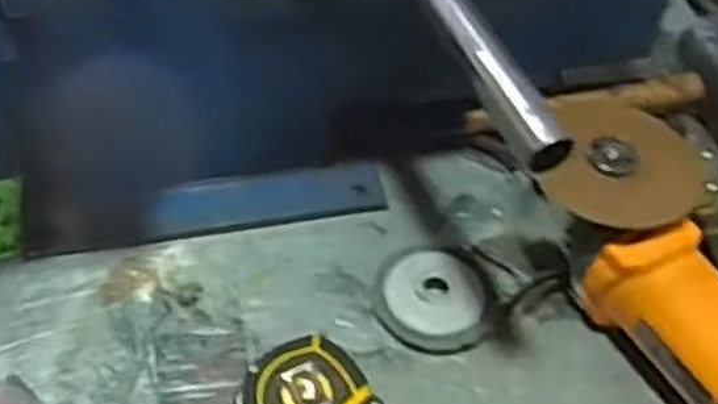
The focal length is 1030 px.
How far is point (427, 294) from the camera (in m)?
0.63
